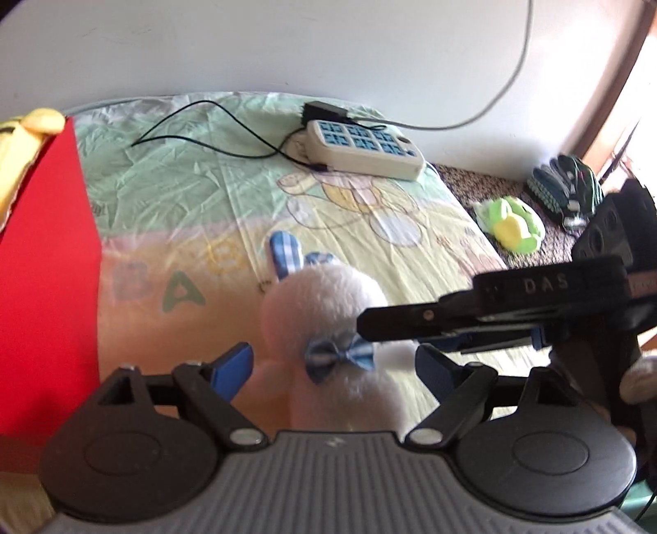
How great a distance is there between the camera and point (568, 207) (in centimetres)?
76.3

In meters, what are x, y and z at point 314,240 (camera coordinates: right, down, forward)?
(-0.022, -0.031, 0.284)

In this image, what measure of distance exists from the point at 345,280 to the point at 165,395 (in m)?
0.108

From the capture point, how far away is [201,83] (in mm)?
425

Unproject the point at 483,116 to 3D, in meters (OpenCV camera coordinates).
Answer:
(0.394, -0.426, 0.684)

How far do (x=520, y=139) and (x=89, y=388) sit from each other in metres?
1.099

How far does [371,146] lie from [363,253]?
6.89 inches

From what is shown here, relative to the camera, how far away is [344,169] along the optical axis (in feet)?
1.225

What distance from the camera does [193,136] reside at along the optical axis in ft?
1.148

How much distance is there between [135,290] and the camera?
0.198 metres

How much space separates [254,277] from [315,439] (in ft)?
0.639

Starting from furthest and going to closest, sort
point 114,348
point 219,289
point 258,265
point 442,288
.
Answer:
point 442,288 > point 258,265 > point 219,289 > point 114,348

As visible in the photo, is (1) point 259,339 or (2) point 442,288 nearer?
(1) point 259,339

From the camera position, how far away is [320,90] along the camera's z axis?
0.525 metres

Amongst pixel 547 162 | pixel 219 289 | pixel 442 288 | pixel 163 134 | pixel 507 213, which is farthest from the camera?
pixel 547 162

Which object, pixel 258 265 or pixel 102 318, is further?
pixel 258 265

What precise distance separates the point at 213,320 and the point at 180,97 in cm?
41.5

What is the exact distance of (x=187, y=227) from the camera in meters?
0.251

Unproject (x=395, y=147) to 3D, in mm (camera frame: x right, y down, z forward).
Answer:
(80, -178, 401)

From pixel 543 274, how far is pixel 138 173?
0.373 metres

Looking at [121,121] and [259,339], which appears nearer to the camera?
[259,339]

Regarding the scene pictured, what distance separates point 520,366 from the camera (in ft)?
0.818

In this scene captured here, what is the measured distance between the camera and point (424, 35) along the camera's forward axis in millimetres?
473
